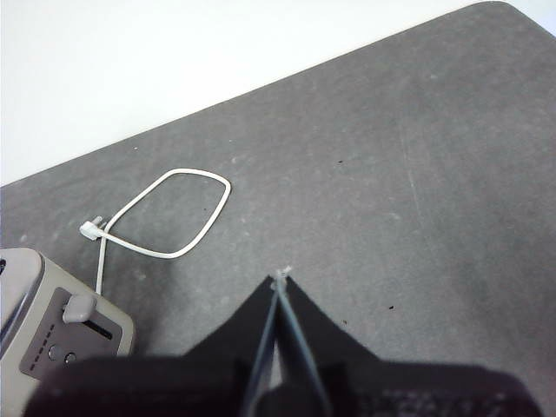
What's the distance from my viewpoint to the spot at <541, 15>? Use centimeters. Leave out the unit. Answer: 67.0
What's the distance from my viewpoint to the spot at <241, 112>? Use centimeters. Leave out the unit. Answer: 74.7
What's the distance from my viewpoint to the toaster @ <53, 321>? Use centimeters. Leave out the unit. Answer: 36.9
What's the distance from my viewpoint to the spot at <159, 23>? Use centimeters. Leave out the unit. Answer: 67.1
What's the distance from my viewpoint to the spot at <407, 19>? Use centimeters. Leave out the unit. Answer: 73.0
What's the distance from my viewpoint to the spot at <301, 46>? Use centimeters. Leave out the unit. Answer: 73.9
